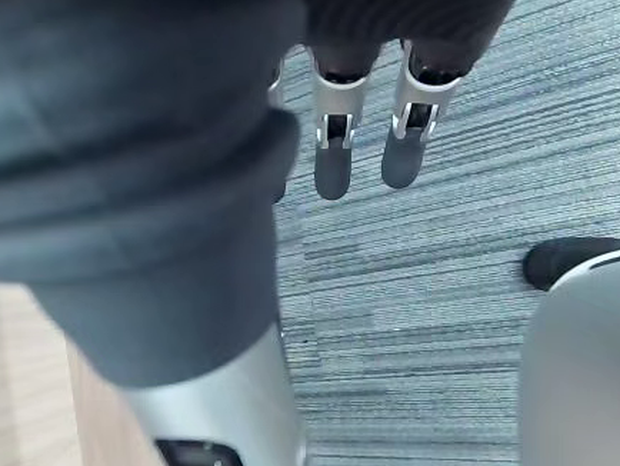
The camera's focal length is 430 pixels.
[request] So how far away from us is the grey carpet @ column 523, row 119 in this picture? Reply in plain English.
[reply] The grey carpet @ column 523, row 119 is at a depth of 56.8 centimeters.
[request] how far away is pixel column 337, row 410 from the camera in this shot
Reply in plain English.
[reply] Pixel column 337, row 410 sits 62.7 centimeters from the camera.
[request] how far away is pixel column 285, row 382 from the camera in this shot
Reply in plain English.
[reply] The z-distance from the camera to pixel column 285, row 382 is 6.8 centimeters.
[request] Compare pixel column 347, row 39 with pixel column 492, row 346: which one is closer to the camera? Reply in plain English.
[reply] Of pixel column 492, row 346 and pixel column 347, row 39, the one nearer the lens is pixel column 347, row 39.
